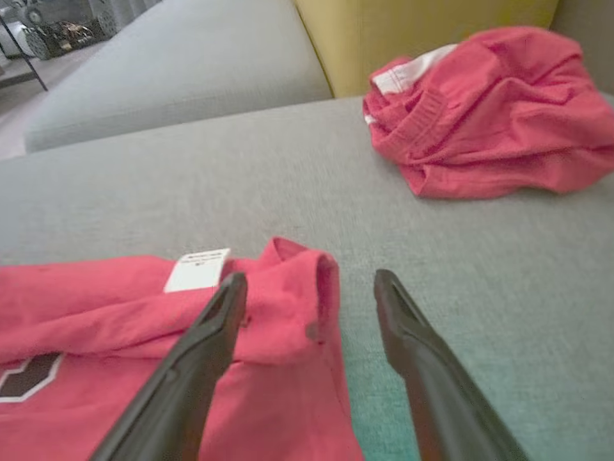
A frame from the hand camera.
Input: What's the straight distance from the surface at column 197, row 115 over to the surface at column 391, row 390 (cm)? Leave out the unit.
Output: 52.0
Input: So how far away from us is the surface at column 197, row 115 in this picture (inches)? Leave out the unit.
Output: 20.8
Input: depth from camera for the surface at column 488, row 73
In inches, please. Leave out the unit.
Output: 8.4
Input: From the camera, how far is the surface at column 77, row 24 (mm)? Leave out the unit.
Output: 2596
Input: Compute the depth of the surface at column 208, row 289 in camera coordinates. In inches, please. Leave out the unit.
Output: 5.5
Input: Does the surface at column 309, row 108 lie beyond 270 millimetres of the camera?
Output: yes
